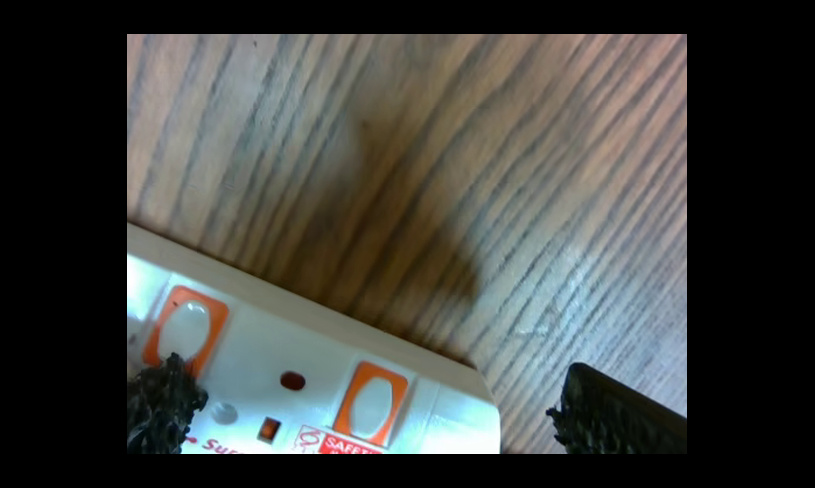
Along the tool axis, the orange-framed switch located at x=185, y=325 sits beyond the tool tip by 1.0cm.
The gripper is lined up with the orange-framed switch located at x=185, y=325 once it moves 5.1cm left and 1.0cm up.
